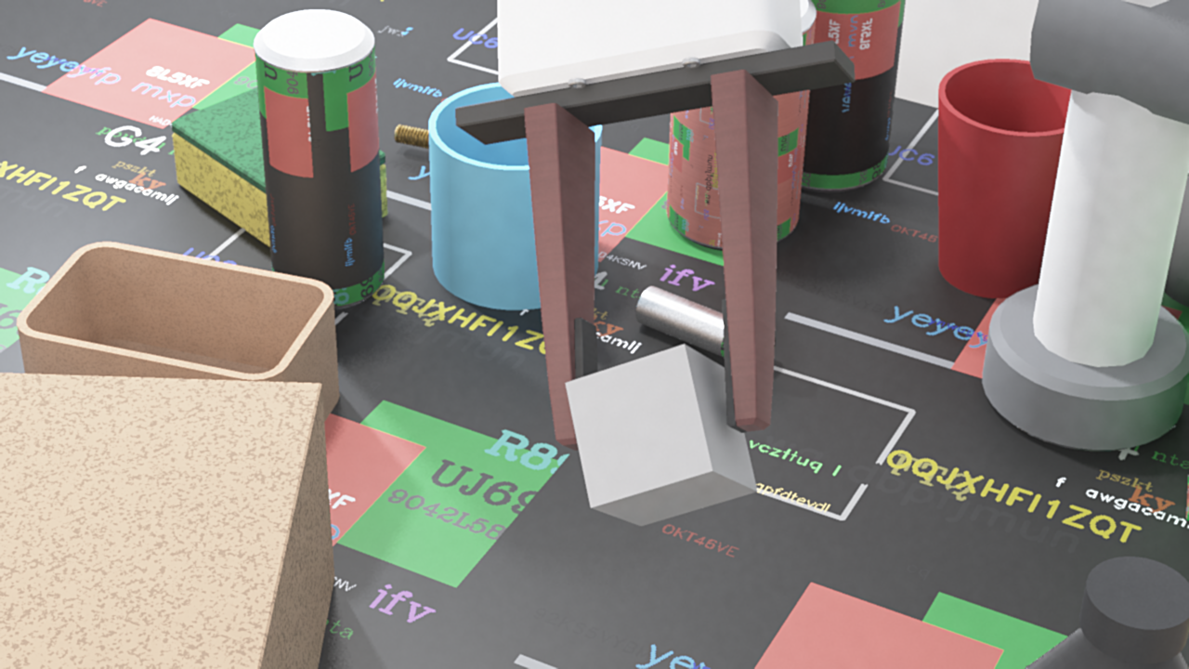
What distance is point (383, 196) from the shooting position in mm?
1083

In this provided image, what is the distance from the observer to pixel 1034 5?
1293 millimetres

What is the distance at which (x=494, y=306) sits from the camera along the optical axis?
40.54 inches

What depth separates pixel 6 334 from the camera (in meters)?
1.006

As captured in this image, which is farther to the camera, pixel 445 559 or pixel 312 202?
pixel 312 202

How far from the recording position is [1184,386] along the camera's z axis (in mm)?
952

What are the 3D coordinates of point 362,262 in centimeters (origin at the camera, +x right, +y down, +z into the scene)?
(-10.8, -3.3, 101.5)

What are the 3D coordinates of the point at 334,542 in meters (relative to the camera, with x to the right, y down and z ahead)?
(-0.106, 0.085, 0.894)

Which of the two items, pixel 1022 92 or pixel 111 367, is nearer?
pixel 111 367

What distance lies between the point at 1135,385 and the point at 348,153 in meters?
0.359

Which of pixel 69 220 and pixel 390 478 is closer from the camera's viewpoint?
pixel 390 478

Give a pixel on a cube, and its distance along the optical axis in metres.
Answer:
(659,438), 0.569 metres

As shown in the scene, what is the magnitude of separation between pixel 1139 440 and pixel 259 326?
0.389m

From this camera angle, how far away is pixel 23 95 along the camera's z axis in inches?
46.66

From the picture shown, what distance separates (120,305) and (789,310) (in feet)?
1.017

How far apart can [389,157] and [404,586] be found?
1.087 ft

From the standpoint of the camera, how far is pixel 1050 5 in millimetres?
860

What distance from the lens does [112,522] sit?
29.56 inches

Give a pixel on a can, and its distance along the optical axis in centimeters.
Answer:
(321, 151), 97.1 centimeters
